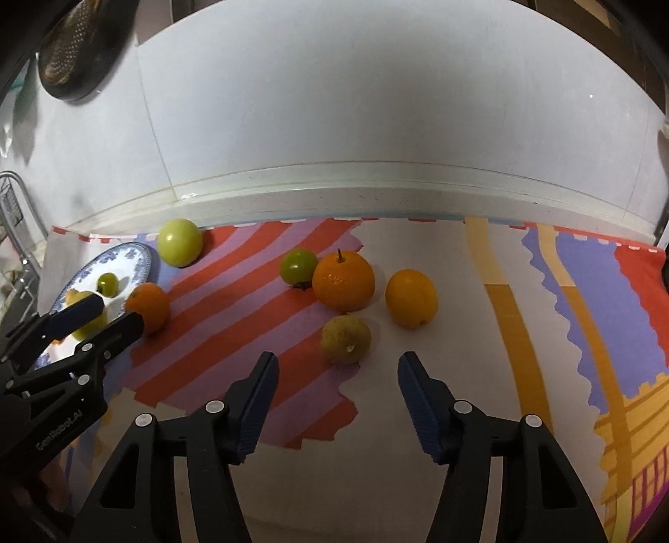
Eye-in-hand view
* **distance from camera to the big yellow-green fruit @ (180, 238):** 20.3 centimetres.
* **grip width for the large yellow fruit @ (412, 300):** 3.1 centimetres.
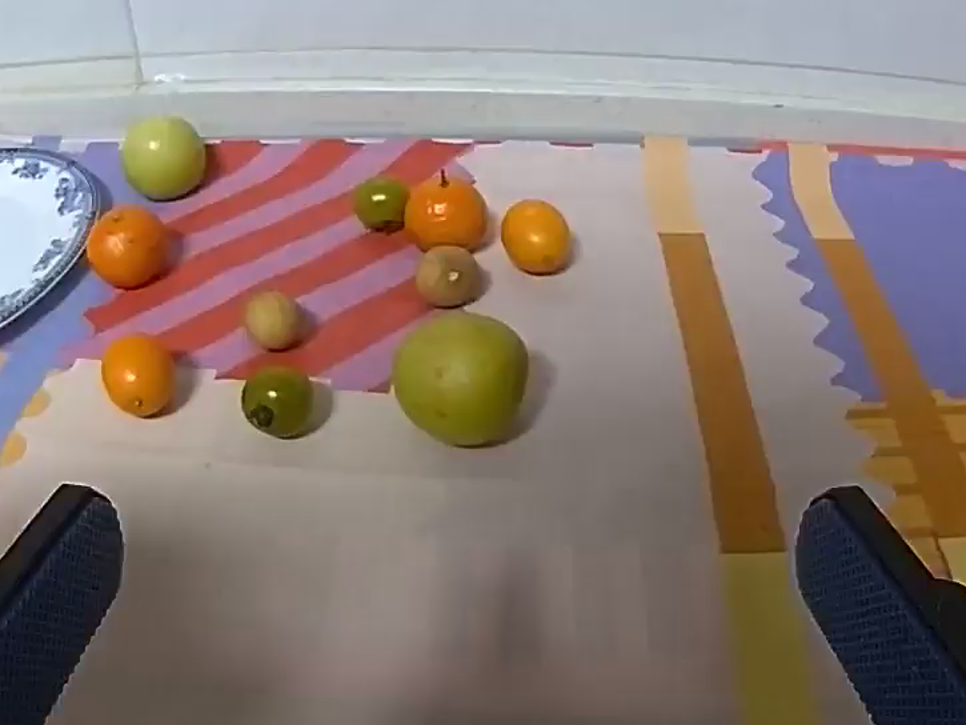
* **distance from camera to the green apple @ (163, 151):** 43.1 centimetres.
* **grip width for the large green fruit @ (459, 367):** 4.8 centimetres.
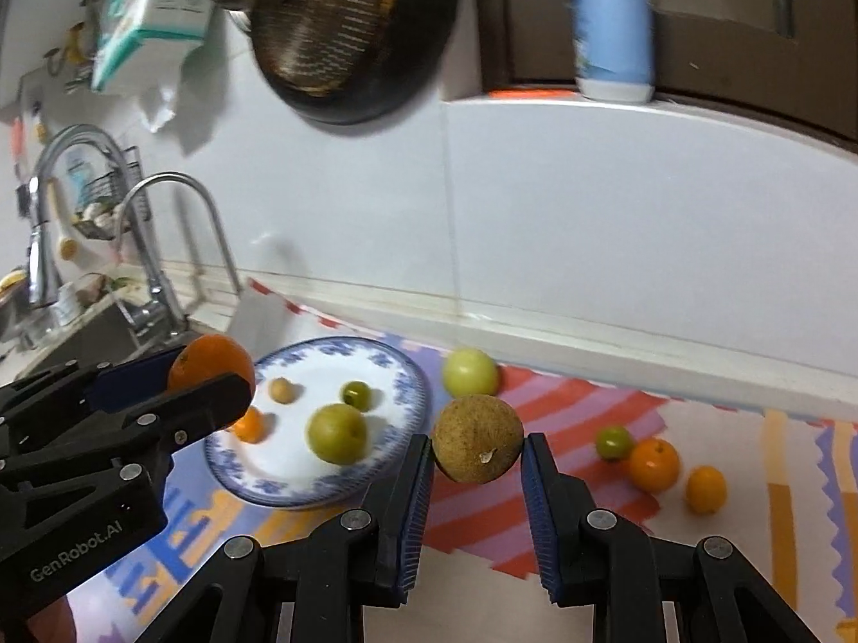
* **distance from camera to the blue-patterned plate:** 28.2 centimetres.
* **grip width for the brownish round fruit @ (479, 434):** 2.7 centimetres.
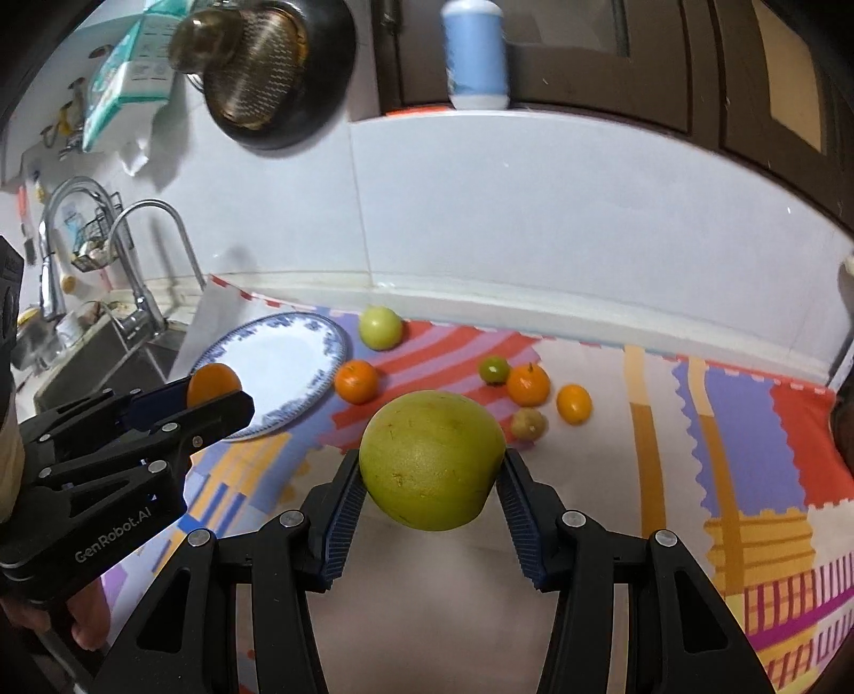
* **distance from camera to the small green lime @ (493, 369):** 30.3 centimetres.
* **grip width for the green apple @ (380, 326):** 4.8 centimetres.
